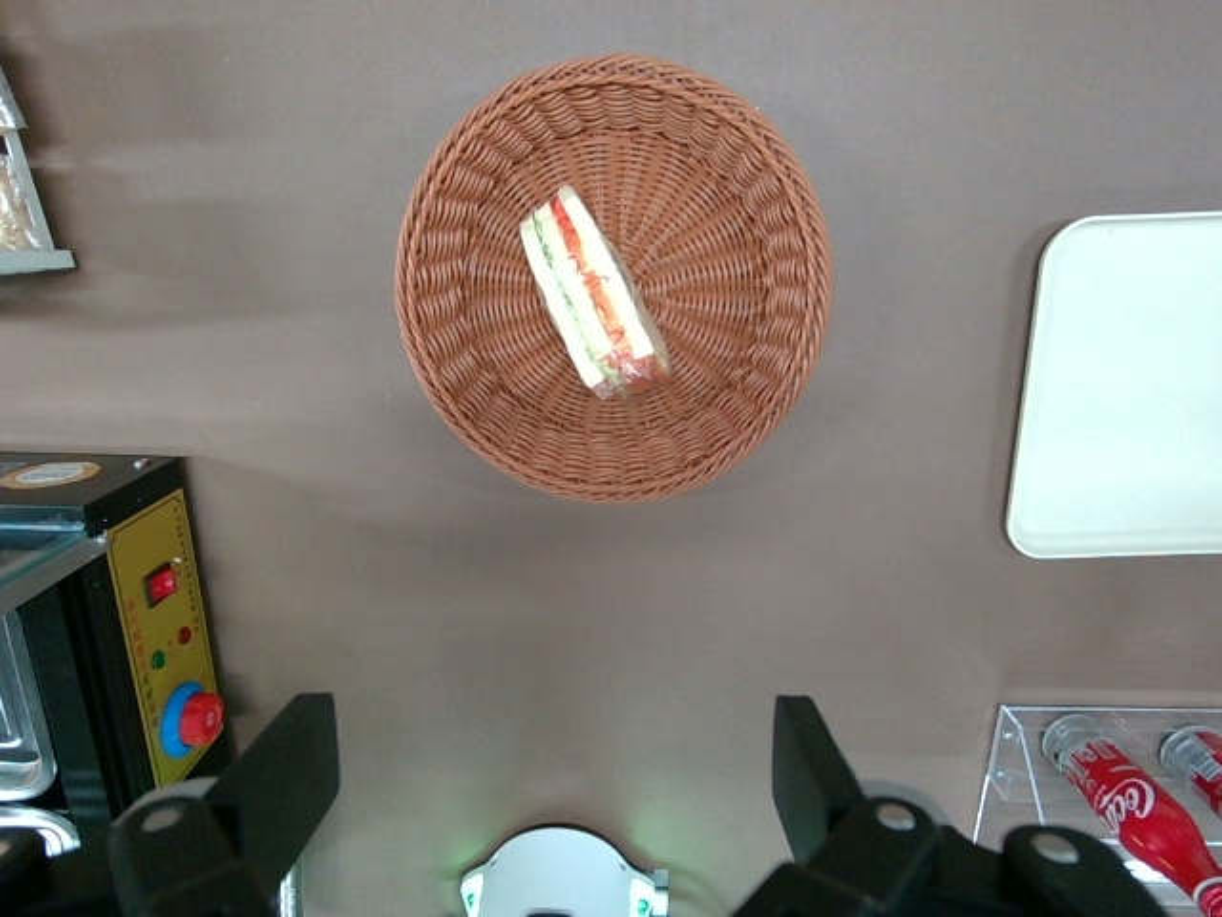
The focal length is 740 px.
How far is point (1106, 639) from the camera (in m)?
0.635
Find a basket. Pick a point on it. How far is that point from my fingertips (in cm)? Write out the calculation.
Where the fingertips would meet: at (561, 706), depth ≈ 16.3 cm
Basket: at (694, 186), depth ≈ 51.4 cm
Ahead = object depth − fingertip depth = 51.4 − 16.3 = 35.1 cm
Right of the fingertips ≈ 6.6 cm
Down from the fingertips ≈ -24.9 cm
Total distance = √(ahead² + right² + down²) = √(35.1² + 6.6² + (-24.9)²) = 43.5 cm
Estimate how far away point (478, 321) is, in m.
0.549
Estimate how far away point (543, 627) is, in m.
0.641
